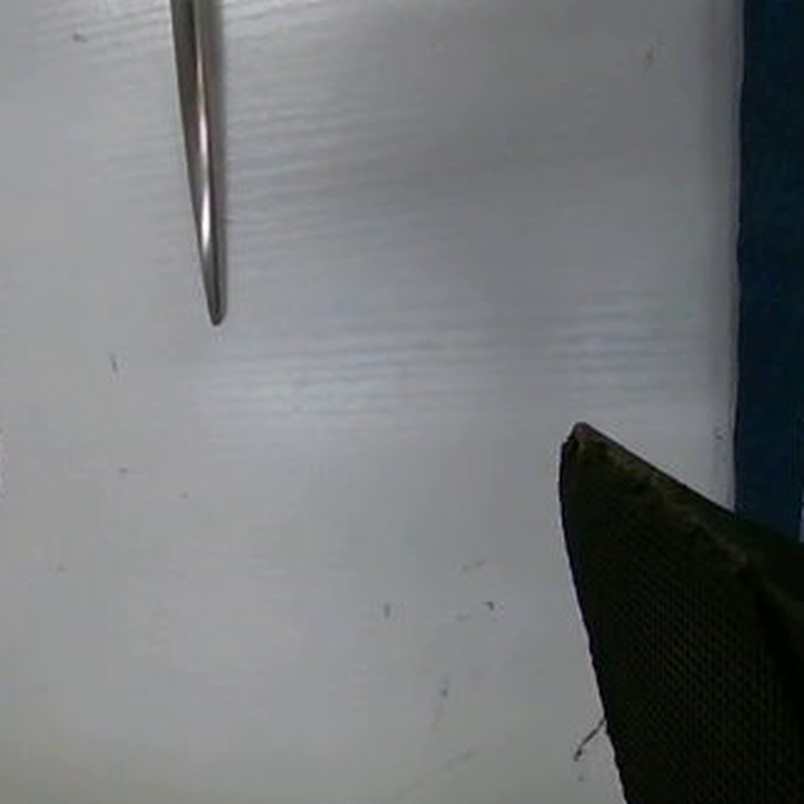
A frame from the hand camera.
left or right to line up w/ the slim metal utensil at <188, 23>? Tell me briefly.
Left, I think.
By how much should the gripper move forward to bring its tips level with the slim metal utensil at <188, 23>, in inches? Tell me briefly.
About 5 inches along the axis.
